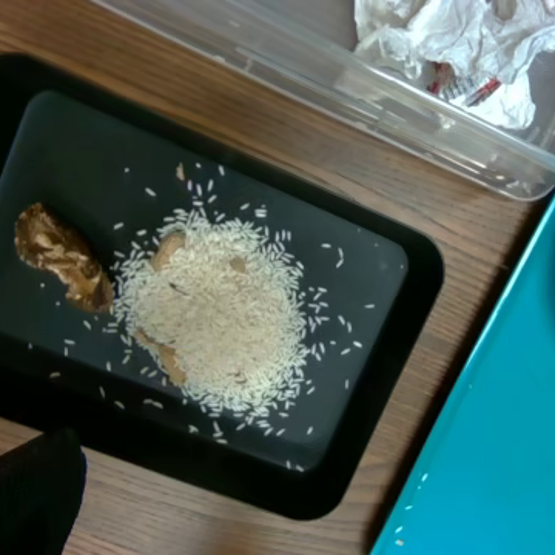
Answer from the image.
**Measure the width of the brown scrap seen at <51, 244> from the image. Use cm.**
2.6 cm

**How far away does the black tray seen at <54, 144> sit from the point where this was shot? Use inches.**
11.4 in

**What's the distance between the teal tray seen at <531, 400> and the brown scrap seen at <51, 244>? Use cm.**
31.6 cm

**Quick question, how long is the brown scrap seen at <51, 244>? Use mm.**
65 mm

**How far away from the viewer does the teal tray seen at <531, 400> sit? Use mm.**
341 mm

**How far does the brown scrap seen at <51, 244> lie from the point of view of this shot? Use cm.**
27.4 cm

